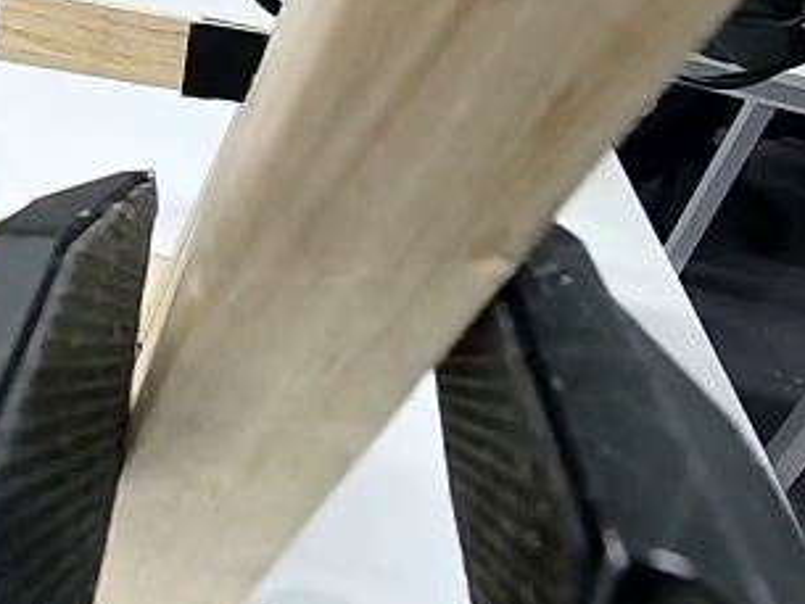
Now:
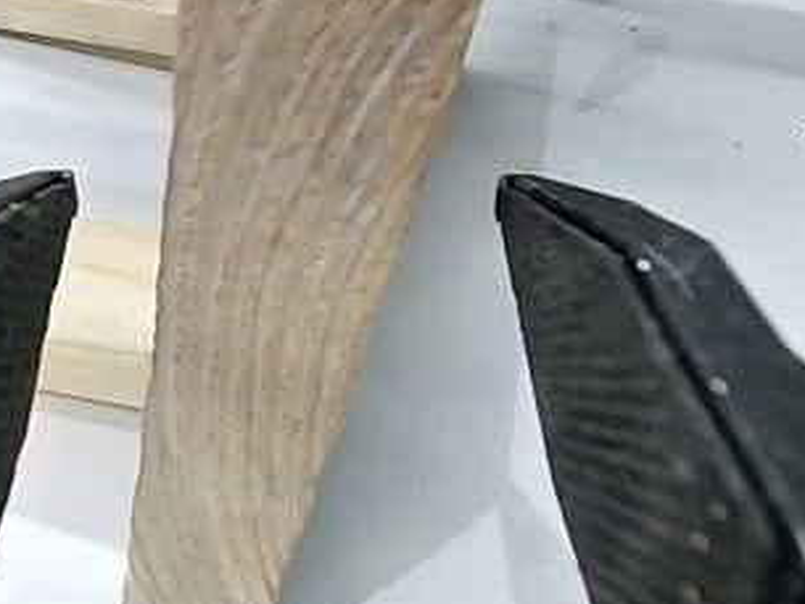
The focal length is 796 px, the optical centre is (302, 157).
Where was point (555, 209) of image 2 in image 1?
on the gripper
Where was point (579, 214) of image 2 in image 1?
on the gripper
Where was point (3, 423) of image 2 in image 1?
on the gripper
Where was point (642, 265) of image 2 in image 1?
on the gripper
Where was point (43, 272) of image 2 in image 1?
on the gripper
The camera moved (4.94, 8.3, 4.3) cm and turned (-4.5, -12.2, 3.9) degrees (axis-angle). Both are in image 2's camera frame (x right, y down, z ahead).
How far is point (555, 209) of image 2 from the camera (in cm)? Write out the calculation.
Same point in image 1: it moves with the camera, so can't triangulate
Depth ~ 8.2 cm
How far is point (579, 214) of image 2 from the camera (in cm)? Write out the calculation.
Same point in image 1: it moves with the camera, so can't triangulate
Depth ~ 7.9 cm
